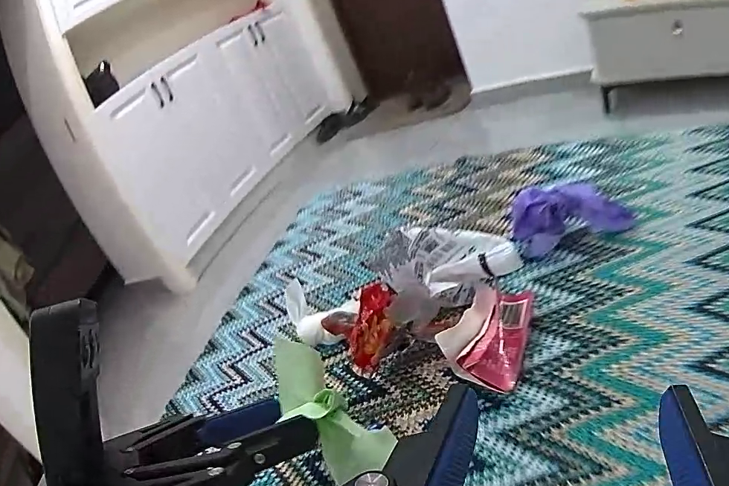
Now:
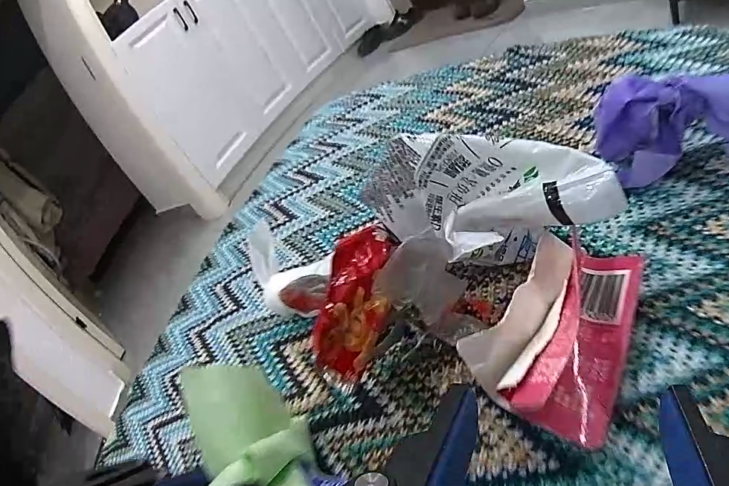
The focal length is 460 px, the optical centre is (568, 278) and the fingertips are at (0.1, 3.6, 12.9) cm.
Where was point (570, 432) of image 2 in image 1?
[495, 383]
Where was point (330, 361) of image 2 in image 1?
[355, 359]
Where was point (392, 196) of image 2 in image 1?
[392, 264]
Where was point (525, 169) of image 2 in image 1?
[469, 247]
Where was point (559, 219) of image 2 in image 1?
[487, 274]
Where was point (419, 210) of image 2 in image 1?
[409, 271]
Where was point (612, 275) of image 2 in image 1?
[518, 304]
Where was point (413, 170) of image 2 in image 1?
[406, 248]
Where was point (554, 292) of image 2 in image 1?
[486, 314]
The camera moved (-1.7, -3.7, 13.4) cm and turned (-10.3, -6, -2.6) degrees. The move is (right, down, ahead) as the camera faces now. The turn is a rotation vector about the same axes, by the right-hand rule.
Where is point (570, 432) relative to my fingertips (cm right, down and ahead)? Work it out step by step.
Match in image 1: (495, 383)
Lens distortion: small
Without the rotation = (495, 383) rotated by (10.3, 6, 2.6) degrees = (542, 296)
Shift in y = 296 - 432 = -136 px
Pixels from centre = 296 - 278 = 18 px
Depth = (focal length * move down - pixels from centre * move ahead) / shift = (460 * (-3.7) - 18 * 13.4) / (-136) = (-1702 - 241.2) / (-136) = -1943.2 / (-136) = 14.3 cm
Right of the camera ≈ 0.1 cm
Down from the camera ≈ 5.0 cm
From the fingertips = (right, down, depth) - fingertips = (0.1, 5.0, 14.3) - (0.1, 3.6, 12.9) = (0.0, 1.4, 1.4) cm
Would the fingertips close on that exact spot? maybe
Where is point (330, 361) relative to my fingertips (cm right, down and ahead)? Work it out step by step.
Match in image 1: (355, 359)
Lens distortion: large, but it mostly cancels out here
Without the rotation = (355, 359) rotated by (10.3, 6, 2.6) degrees = (412, 266)
Shift in y = 266 - 361 = -95 px
Pixels from centre = 266 - 278 = -12 px
Depth = (focal length * move down - pixels from centre * move ahead) / shift = (460 * (-3.7) - (-12) * 13.4) / (-95) = (-1702 - (-160.8)) / (-95) = -1541.2 / (-95) = 16.2 cm
Right of the camera ≈ -9.4 cm
Down from the camera ≈ 3.3 cm
From the fingertips = (right, down, depth) - fingertips = (-9.4, 3.3, 16.2) - (0.1, 3.6, 12.9) = (-9.5, -0.3, 3.3) cm
Would the fingertips close on that exact spot? no
